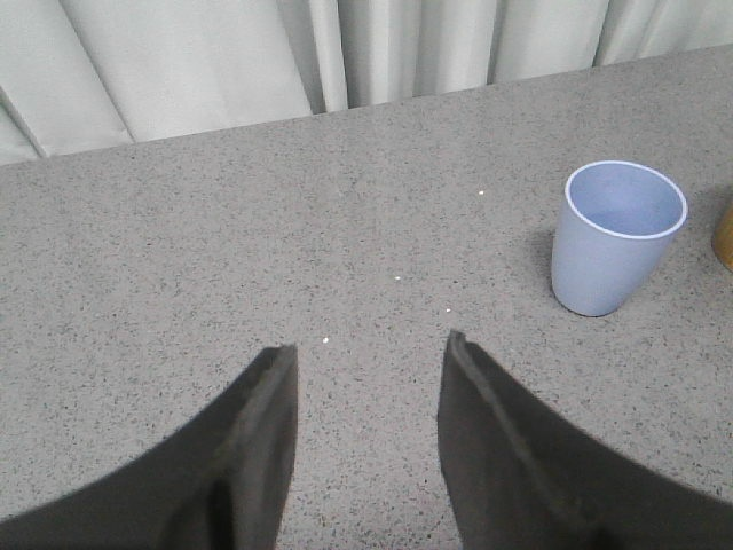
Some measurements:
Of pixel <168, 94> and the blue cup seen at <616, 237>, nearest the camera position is the blue cup seen at <616, 237>.
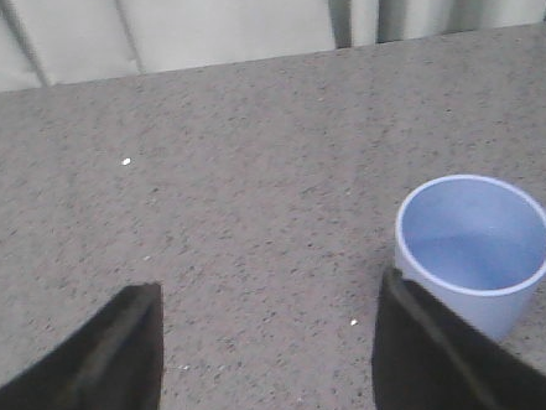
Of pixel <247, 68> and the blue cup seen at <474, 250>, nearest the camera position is the blue cup seen at <474, 250>.
